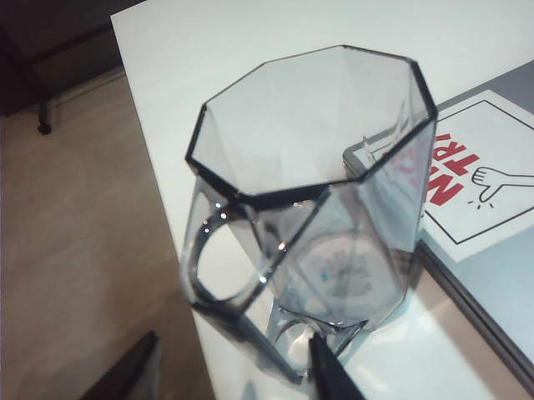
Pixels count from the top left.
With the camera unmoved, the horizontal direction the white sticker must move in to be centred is left.
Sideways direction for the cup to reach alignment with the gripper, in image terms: left.
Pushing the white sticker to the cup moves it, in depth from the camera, farther
